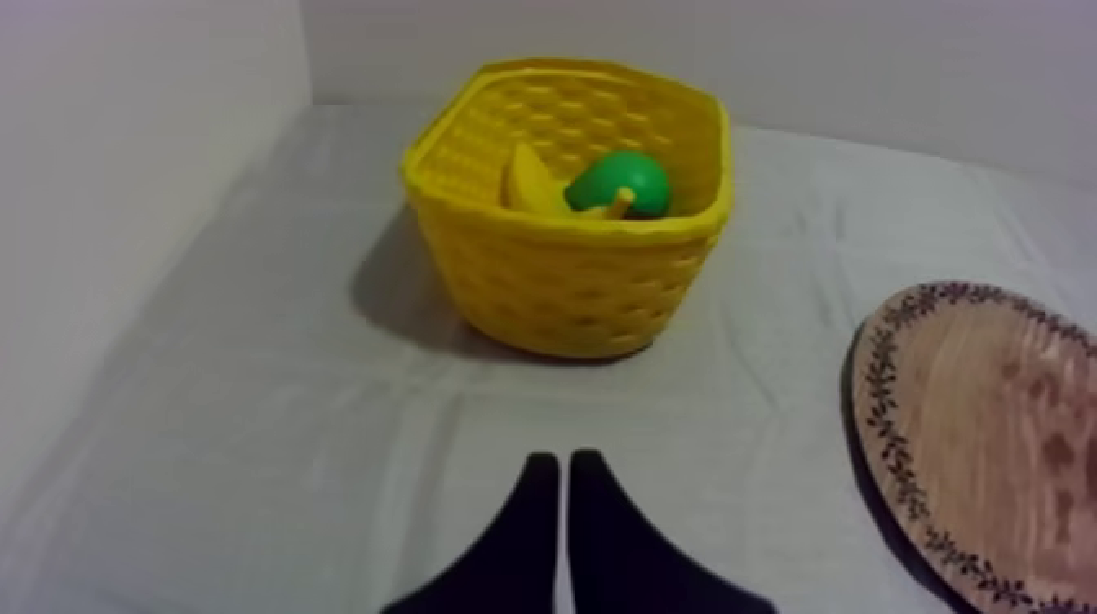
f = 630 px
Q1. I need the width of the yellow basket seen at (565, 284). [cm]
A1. 16.7cm

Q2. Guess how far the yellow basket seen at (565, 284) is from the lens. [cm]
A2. 32.7cm

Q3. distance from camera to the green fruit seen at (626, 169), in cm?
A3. 44.3cm

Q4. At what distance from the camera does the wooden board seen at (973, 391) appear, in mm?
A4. 349mm

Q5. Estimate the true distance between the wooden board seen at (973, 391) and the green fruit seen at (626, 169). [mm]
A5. 291mm

